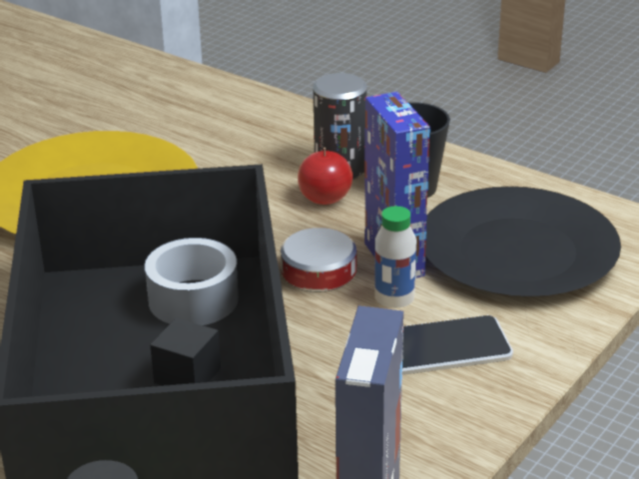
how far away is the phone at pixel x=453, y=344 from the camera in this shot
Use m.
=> 1.40
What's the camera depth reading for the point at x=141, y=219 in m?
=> 1.51
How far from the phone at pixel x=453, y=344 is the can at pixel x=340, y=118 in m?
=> 0.37
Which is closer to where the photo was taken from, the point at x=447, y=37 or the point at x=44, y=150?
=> point at x=44, y=150
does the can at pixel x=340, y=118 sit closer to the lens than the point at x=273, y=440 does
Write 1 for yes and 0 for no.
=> 0
